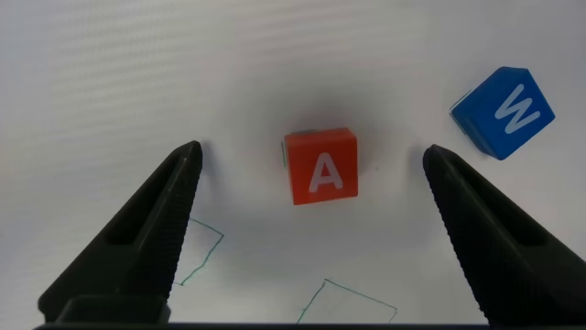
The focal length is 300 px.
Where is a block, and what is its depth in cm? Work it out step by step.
Position in the image: (320, 165)
Edges: (288, 170), (356, 160)
Apparent size = √((356 - 288)² + (170 - 160)²) = 69 px
True size ≈ 2.9 cm
Distance = focal length · true size / apparent size = 300 · 2.9 / 69 = 12.6 cm
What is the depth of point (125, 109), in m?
0.124
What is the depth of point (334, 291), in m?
0.174
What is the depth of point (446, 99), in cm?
13.8
